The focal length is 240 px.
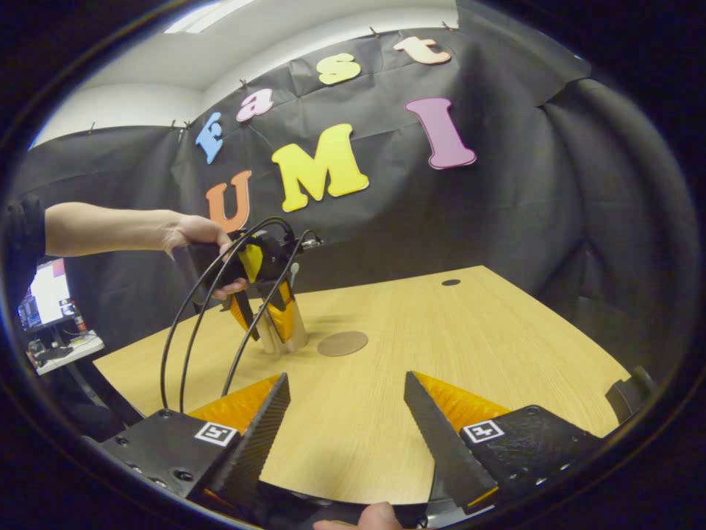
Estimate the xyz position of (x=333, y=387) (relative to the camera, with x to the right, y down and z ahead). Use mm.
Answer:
(-23, 169, 252)

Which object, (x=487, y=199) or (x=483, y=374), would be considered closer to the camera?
(x=483, y=374)

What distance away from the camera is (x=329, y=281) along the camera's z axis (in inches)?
33.63

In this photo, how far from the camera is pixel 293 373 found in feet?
0.977

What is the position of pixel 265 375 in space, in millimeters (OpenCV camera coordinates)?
(-130, 186, 300)

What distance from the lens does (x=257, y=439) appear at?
7.1 cm

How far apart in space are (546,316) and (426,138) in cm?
65.6

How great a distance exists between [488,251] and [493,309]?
0.374m

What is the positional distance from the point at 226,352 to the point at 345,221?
577mm

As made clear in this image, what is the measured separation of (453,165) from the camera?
0.615 m

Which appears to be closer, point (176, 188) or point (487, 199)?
point (487, 199)

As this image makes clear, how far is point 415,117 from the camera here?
629mm

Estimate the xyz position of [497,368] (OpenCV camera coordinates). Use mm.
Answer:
(163, 129, 203)

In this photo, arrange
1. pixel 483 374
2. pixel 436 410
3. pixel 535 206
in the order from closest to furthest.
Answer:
pixel 436 410 < pixel 483 374 < pixel 535 206

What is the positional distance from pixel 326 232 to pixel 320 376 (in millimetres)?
613

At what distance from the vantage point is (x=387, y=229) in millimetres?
744

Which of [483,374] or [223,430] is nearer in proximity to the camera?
[223,430]

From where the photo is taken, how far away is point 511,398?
5.82 inches

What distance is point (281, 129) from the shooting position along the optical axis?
84.1 cm

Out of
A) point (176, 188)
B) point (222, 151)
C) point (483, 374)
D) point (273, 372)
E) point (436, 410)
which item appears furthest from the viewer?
point (176, 188)

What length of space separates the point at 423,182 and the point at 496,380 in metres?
0.647

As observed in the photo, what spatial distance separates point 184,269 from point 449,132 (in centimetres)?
78.8

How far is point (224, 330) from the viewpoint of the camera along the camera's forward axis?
1.867 feet
